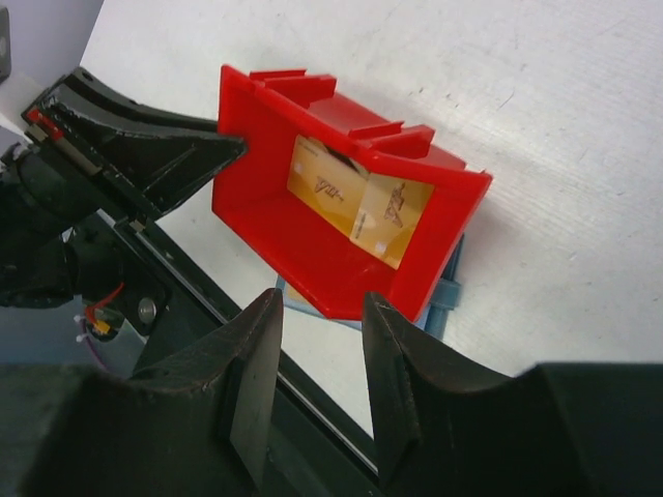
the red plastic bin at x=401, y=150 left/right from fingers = Right by 4.3 centimetres.
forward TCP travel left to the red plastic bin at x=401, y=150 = 10.5 centimetres.
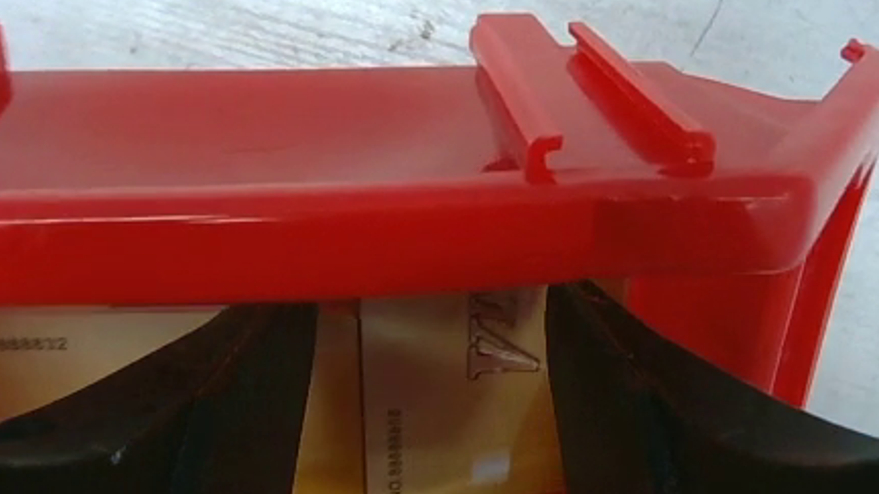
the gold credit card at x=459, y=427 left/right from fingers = Right by 0.6 centimetres.
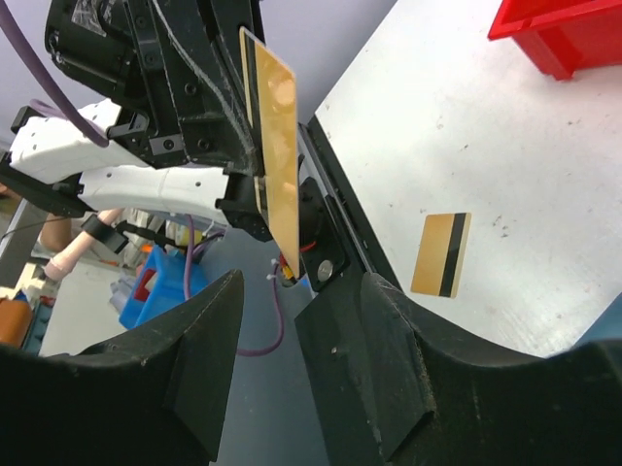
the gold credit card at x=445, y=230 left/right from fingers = Right by 14.1 centimetres.
